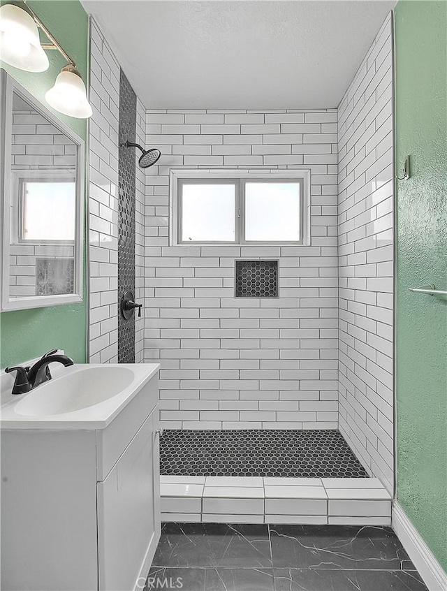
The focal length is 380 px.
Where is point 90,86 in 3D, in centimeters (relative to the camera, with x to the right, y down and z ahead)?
(-72, -114, 208)

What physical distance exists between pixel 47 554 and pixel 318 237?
2.72 m

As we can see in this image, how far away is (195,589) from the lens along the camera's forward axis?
1.61 meters

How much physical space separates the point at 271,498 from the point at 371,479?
617 mm

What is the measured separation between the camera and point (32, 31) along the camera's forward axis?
1271 mm

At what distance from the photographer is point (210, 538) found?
193 centimetres

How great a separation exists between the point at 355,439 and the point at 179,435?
1332 mm

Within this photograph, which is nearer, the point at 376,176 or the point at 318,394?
the point at 376,176

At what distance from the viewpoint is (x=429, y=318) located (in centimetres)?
163

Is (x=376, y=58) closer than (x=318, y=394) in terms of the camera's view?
Yes

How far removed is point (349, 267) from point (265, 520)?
68.8 inches

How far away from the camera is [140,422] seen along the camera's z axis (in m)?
1.51

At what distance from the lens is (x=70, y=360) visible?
1.42 metres

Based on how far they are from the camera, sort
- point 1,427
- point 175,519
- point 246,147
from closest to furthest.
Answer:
point 1,427
point 175,519
point 246,147

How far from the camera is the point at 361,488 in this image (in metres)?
2.10

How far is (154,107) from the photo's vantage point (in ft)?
10.3

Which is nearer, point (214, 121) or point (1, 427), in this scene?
point (1, 427)

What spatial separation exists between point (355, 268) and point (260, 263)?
32.6 inches

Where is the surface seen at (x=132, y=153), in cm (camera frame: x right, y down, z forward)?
(-67, -105, 281)

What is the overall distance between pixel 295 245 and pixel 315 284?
0.37m

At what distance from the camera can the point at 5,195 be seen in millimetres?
1260

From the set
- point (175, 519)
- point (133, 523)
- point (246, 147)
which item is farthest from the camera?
point (246, 147)

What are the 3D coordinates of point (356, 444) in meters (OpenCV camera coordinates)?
(0.92, 1.03, 2.64)
